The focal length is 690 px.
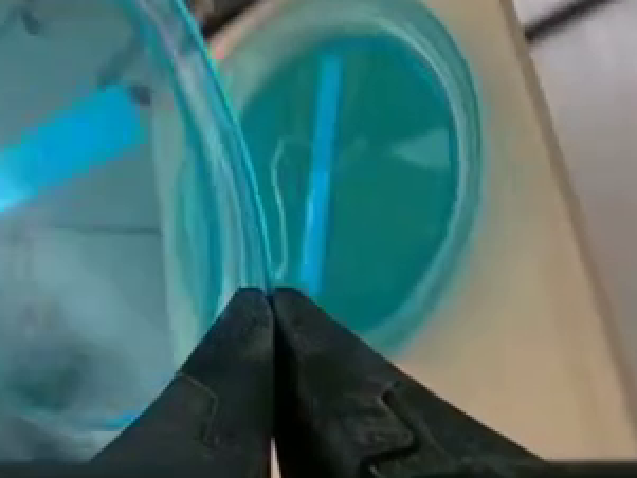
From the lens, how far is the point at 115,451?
0.197 ft

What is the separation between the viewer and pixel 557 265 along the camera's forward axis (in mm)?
203

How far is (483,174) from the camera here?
21.9 centimetres

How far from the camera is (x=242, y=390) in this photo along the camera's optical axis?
72 millimetres

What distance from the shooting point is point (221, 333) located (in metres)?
0.087

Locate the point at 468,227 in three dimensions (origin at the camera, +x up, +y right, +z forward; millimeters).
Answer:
(4, 45, 221)

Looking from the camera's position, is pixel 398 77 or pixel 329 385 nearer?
pixel 329 385

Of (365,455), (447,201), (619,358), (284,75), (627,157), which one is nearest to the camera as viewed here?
(365,455)

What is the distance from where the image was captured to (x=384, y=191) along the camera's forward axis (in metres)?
0.241

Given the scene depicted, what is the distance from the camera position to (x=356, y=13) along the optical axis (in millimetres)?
246

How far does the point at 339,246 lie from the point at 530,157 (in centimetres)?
7.3

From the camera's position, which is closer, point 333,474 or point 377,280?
point 333,474

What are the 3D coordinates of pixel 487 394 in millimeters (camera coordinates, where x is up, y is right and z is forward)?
(-45, 48, 213)

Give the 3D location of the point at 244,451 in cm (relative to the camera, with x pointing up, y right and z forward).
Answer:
(-1.9, -0.7, 6.1)

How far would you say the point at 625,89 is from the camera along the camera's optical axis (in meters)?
0.340

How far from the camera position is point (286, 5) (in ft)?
0.870

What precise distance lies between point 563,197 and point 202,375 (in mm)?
156

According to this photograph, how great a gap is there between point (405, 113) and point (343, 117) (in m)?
0.025

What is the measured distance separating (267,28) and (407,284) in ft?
0.380

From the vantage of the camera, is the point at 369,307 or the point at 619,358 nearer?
the point at 619,358

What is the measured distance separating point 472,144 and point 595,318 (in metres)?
0.062

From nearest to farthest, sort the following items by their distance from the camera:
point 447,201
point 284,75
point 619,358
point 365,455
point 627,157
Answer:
point 365,455, point 619,358, point 447,201, point 284,75, point 627,157

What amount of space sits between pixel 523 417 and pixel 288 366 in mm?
141
